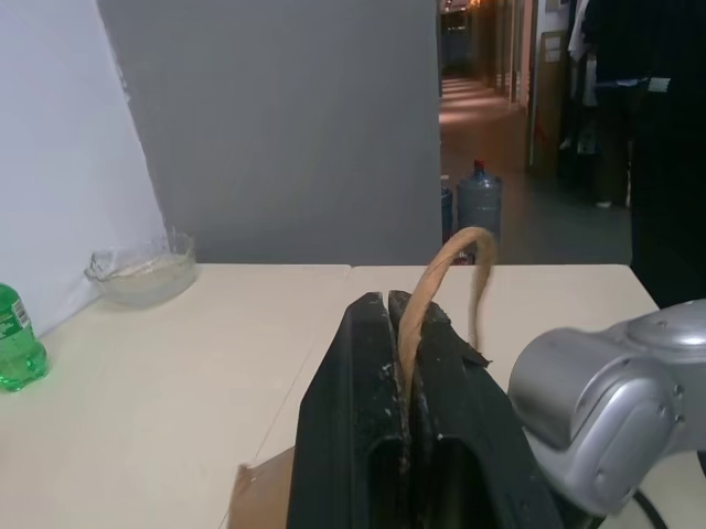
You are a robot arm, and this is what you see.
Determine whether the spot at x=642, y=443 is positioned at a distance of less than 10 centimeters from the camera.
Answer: no
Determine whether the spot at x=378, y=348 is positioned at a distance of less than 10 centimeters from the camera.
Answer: yes
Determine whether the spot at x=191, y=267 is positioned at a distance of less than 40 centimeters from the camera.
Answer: no
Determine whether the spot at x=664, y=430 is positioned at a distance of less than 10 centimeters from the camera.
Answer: no
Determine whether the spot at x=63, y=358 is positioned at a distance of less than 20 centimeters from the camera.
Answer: no
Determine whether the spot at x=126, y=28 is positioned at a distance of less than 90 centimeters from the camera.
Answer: yes
